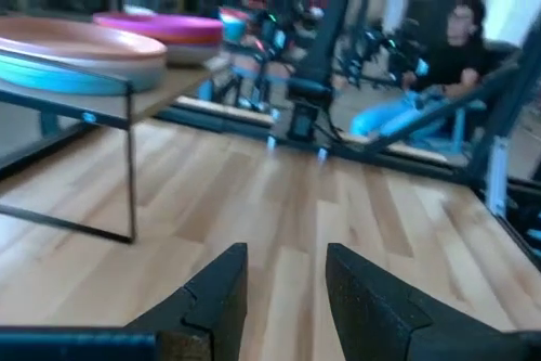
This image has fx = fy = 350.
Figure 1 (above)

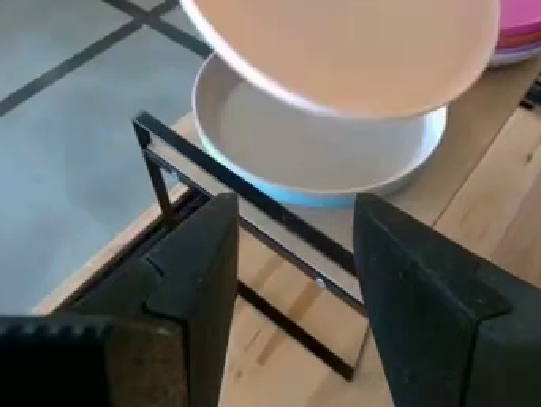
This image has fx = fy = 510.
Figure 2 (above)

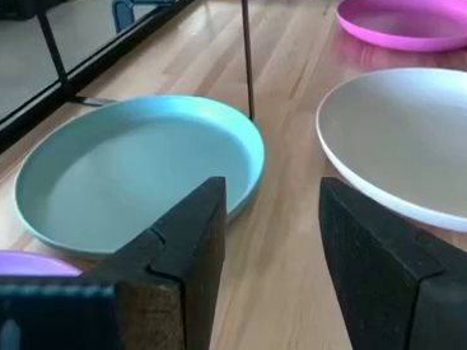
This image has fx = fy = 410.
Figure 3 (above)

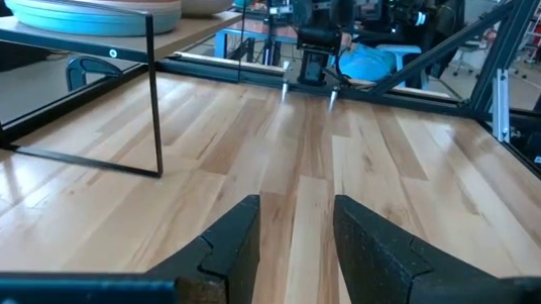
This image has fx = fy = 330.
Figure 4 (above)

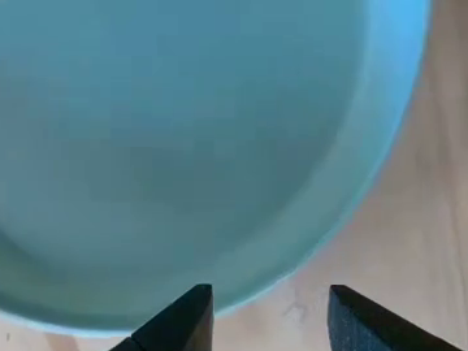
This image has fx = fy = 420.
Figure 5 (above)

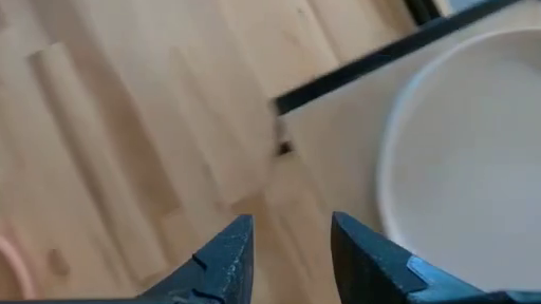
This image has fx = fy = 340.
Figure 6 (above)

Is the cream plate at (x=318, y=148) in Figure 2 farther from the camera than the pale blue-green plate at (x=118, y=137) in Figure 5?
yep
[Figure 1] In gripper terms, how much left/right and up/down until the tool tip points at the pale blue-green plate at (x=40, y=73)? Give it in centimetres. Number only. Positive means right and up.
-20.9, 5.3
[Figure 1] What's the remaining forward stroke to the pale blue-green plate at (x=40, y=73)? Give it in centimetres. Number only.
23.5
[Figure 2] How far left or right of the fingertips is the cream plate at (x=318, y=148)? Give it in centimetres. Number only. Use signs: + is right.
3.5
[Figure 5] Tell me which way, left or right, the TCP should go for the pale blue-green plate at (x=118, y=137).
left
